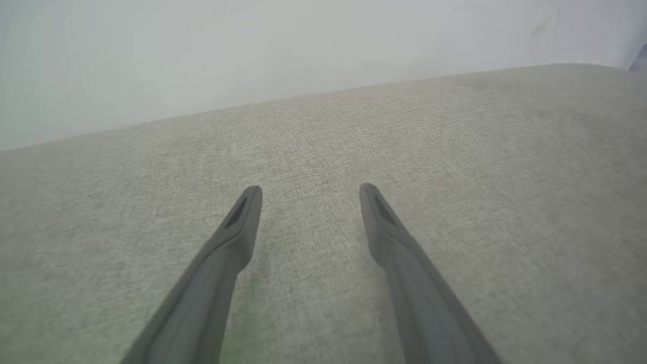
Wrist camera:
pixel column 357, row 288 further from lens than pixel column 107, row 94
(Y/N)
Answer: N.
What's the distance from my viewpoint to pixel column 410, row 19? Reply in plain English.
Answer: Looks like 47 cm.
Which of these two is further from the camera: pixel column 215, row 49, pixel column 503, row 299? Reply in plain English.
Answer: I'd go with pixel column 215, row 49.
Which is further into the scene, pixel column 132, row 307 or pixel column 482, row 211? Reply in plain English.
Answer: Pixel column 482, row 211, by depth.
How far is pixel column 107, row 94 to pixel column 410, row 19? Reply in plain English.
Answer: Close to 56 cm.
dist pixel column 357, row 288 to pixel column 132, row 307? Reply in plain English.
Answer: They're about 9 cm apart.
